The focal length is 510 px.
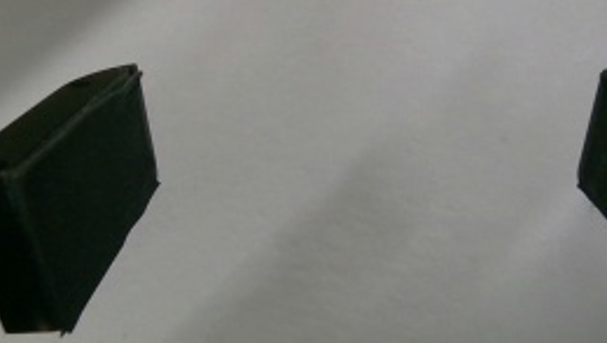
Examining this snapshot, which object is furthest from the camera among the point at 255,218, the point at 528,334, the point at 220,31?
the point at 220,31

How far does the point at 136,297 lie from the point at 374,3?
0.12m

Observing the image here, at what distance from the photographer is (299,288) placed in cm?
14.6

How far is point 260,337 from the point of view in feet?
0.48

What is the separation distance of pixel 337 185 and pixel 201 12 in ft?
0.26

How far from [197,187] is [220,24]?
58 mm

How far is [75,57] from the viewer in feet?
0.60

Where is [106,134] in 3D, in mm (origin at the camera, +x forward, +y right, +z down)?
(85, -32, -6)

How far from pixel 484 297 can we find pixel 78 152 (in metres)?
0.11

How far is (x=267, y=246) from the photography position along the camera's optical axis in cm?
15.2

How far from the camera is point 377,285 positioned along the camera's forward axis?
0.14 meters

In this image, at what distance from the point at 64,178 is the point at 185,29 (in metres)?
0.11

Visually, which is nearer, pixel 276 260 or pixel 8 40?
pixel 276 260

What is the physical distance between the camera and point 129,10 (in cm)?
18.4

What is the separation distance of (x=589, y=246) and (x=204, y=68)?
130 millimetres

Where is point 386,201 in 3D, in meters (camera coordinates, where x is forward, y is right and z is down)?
(0.148, 0.024, 0.009)

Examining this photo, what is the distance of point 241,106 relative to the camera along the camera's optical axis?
0.543 ft

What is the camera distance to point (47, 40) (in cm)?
18.8

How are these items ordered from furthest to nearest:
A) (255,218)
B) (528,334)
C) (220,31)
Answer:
(220,31), (255,218), (528,334)

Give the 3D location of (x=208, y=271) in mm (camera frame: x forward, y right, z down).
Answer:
(153, -27, 29)

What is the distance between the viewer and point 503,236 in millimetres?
139

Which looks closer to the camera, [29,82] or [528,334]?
[528,334]

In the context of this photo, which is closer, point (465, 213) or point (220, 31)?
point (465, 213)
